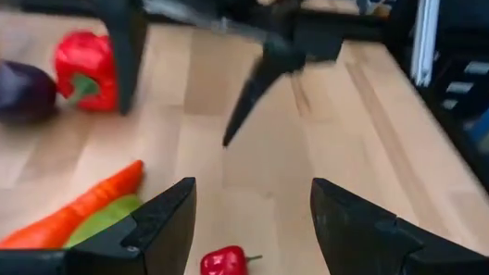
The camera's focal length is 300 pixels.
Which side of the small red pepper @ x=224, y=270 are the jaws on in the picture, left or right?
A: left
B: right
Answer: B: right
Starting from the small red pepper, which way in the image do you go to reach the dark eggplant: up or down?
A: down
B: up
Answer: B: up
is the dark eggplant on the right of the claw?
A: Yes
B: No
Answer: B: No
